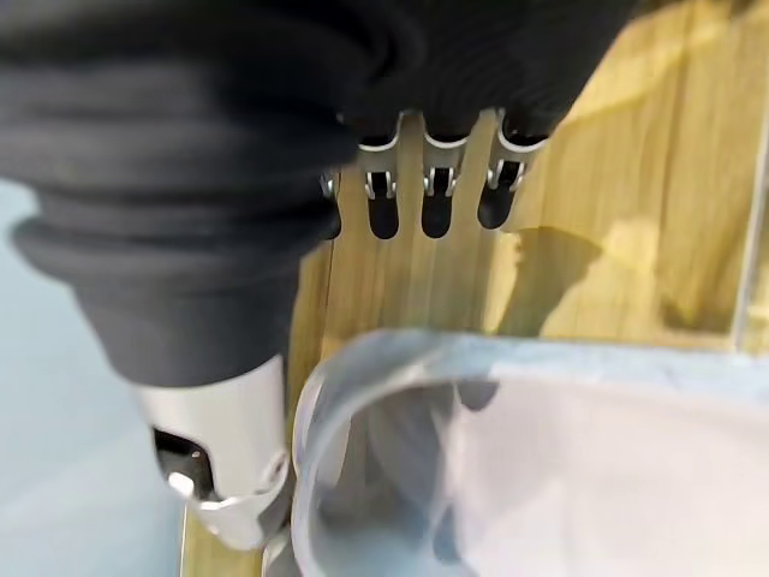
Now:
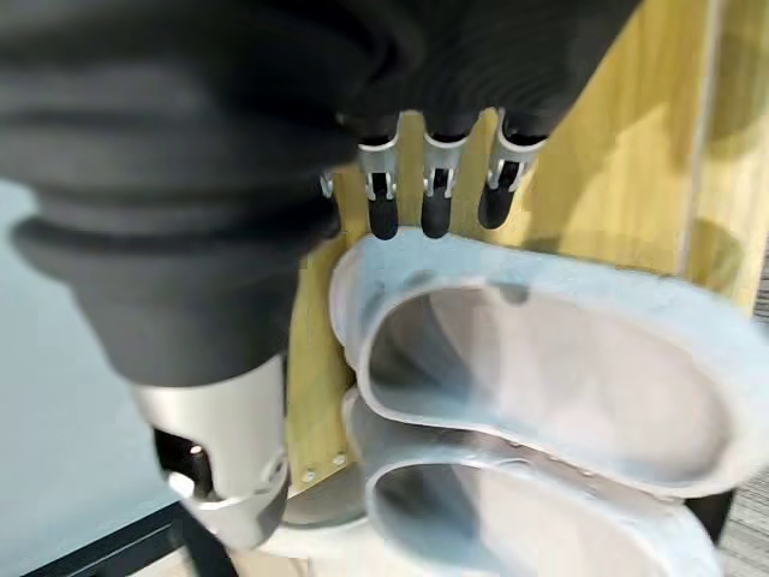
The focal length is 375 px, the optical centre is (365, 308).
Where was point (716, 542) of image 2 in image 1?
out of view
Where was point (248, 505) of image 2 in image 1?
on the gripper
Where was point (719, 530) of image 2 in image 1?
out of view
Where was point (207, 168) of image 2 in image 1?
on the gripper
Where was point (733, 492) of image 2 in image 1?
out of view
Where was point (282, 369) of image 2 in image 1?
on the gripper
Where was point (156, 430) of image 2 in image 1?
on the gripper
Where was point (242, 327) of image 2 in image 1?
on the gripper
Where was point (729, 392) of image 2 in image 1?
out of view
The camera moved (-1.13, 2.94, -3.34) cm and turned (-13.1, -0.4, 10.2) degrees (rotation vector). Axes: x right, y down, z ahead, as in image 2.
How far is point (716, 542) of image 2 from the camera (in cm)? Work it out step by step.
In image 1: out of view, so can't triangulate
Estimated depth ≈ 15.0 cm
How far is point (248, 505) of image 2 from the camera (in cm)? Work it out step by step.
In image 1: it moves with the camera, so can't triangulate
Estimated depth ≈ 6.6 cm
